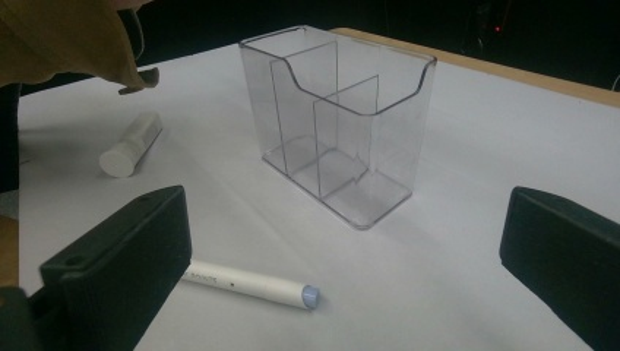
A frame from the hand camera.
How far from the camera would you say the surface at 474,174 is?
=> 25.6 centimeters
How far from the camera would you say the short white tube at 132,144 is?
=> 28.5 centimeters
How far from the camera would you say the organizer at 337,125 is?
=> 18.0 centimeters
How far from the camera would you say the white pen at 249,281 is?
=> 17.6 centimeters
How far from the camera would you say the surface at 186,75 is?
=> 47.5 centimeters
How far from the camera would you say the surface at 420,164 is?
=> 27.0 centimeters
